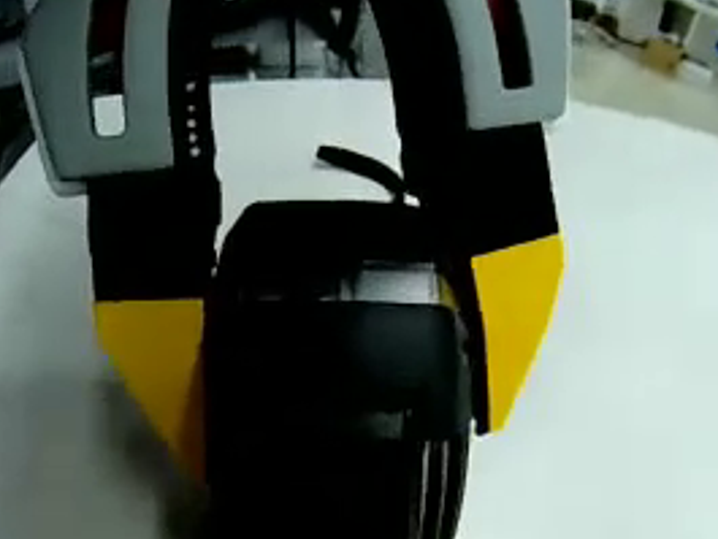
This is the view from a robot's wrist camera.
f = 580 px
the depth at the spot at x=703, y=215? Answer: 0.282 m
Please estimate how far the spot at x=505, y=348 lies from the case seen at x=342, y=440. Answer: 0.048 m
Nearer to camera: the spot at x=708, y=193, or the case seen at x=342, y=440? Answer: the case seen at x=342, y=440
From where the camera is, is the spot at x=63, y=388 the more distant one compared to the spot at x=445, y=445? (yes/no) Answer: yes
